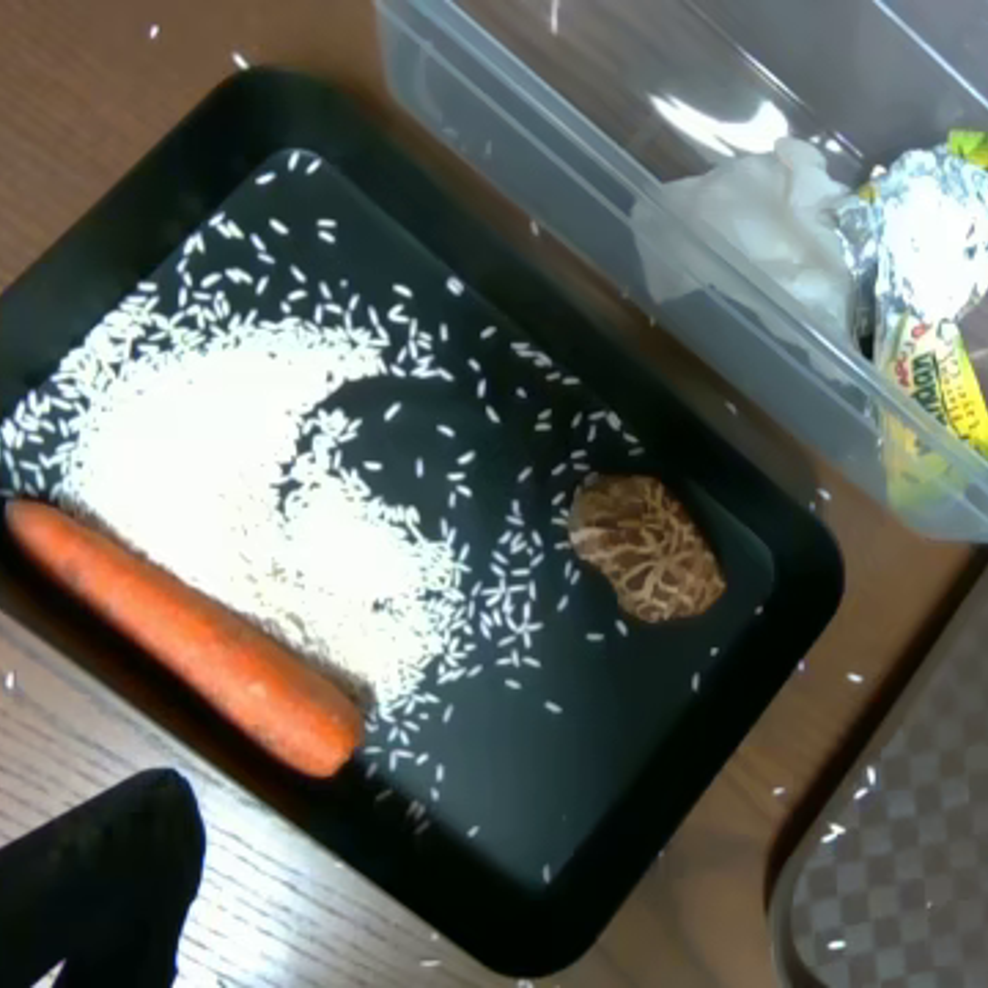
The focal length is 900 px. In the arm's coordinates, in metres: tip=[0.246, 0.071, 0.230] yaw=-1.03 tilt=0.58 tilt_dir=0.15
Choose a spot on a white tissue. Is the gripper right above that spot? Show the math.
White tissue: at (761, 196)
Going straight down, the gripper lands at: (461, 635)
Offset right in the image ≈ 0.108 m
Offset up in the image ≈ 0.168 m
Image right, in the arm's axes = (cos(yaw), sin(yaw)) = (cos(-1.03), sin(-1.03)) = (0.515, -0.857)
Image up, in the arm's axes = (-sin(yaw), cos(yaw)) = (0.857, 0.515)
Move = offset right · image right + offset up · image up = 0.108 · (0.515, -0.857) + 0.168 · (0.857, 0.515) = (0.200, -0.006) m
Goal = tip + move = (0.246, 0.071) + (0.200, -0.006) = (0.446, 0.065) m
Length of the move = √(0.200² + (-0.006)²) = 0.200 m
Lined up (within 0.02 m)? 0.200 ≥ 0.02, so no
